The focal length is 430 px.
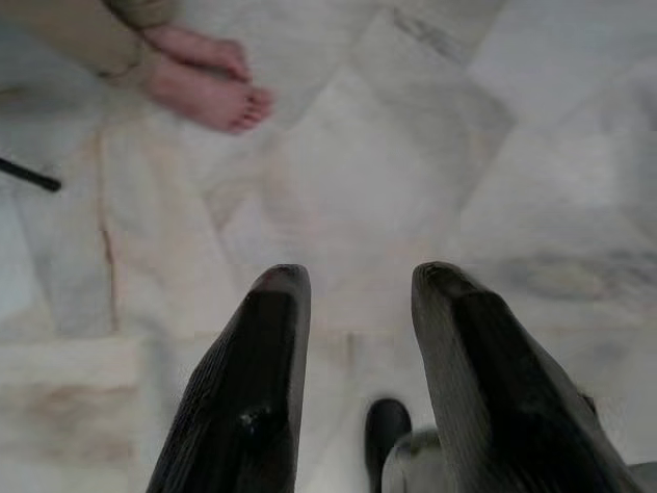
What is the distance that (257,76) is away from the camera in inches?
31.48

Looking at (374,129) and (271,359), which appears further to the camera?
(374,129)

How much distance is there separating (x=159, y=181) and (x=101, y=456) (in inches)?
18.20

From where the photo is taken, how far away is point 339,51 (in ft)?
2.634

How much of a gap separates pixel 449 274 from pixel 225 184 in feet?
2.312

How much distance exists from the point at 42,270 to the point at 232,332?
0.834m

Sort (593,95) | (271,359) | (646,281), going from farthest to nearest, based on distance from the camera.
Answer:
(593,95), (646,281), (271,359)

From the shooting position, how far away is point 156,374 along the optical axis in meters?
0.680

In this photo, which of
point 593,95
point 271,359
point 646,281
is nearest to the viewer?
point 271,359

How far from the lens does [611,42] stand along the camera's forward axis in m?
0.804

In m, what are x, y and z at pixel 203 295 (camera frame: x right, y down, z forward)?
(-0.208, 0.082, 0.703)

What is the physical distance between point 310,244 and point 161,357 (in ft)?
0.994

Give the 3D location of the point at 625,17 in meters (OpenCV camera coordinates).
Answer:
(0.574, -0.444, 0.811)

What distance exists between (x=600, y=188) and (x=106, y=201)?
89.2cm

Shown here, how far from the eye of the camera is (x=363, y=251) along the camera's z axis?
0.701 meters

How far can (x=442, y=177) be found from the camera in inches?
29.23

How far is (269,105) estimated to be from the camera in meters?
0.781

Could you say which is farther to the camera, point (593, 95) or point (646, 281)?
point (593, 95)

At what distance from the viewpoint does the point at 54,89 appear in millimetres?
842

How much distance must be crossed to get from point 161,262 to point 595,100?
2.775ft

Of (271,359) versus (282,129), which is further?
(282,129)

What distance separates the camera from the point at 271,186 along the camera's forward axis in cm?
74.0

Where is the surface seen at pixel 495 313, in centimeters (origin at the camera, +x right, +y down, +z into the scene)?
(2.8, 1.1, 7.0)
